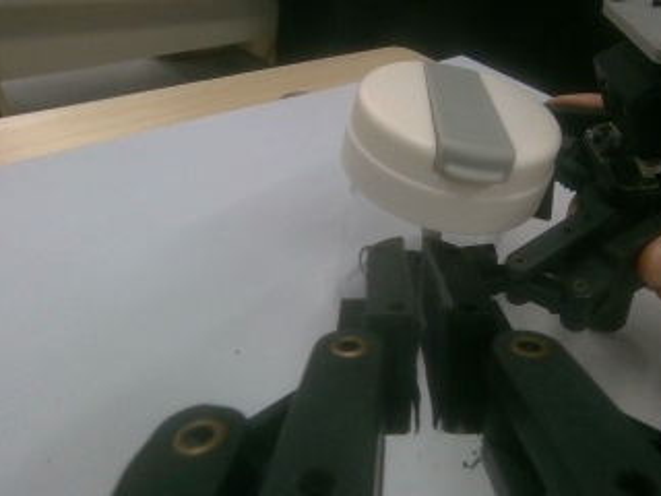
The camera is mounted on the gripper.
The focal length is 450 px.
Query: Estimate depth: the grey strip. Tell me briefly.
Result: About 150 mm.
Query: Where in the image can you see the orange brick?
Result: I can't see the orange brick here.
